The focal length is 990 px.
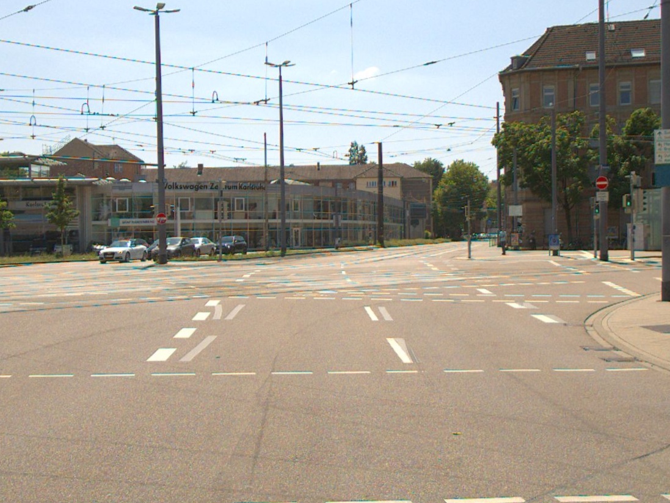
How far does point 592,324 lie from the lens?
18378mm

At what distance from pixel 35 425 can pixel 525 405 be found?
4475 mm

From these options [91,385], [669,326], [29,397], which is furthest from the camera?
[669,326]

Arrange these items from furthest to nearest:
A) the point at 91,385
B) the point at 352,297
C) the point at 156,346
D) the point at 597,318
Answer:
the point at 352,297 > the point at 597,318 > the point at 156,346 > the point at 91,385

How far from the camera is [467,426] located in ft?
27.5

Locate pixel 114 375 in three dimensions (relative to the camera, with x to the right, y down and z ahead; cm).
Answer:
(-254, 136, 1127)

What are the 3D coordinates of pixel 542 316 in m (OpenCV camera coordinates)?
(4.06, 1.21, 19.59)

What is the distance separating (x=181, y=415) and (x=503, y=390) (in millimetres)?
3508

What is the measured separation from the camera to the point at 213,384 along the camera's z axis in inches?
416

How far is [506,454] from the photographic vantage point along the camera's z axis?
730 cm

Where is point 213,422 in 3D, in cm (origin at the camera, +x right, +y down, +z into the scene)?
(-103, 138, 834)

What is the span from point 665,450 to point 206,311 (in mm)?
13675

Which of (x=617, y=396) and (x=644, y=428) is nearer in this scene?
(x=644, y=428)

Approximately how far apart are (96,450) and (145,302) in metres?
15.3

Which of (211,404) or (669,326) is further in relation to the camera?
(669,326)

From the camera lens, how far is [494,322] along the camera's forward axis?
18.3 metres

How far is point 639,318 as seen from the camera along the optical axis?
1868cm

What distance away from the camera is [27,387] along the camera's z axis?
34.0 ft

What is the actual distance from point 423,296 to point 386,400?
14.9 m

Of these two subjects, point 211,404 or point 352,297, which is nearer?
point 211,404

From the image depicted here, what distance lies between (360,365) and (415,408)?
3265mm

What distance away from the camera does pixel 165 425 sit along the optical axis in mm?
8206

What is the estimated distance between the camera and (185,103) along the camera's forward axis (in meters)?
29.9
